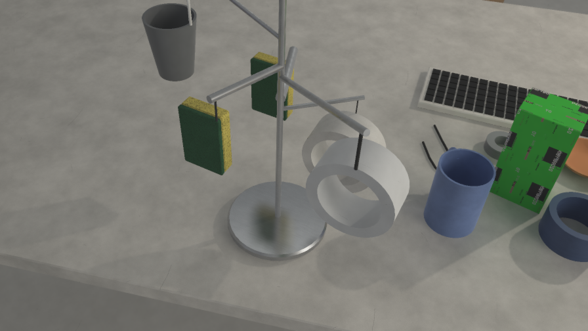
lens-to-box located at [537, 148] distance: 82 centimeters.
lens-to-sponge located at [205, 135] distance: 65 centimeters.
3D dist the mug located at [455, 199] to the cup located at [171, 42]: 44 centimeters.
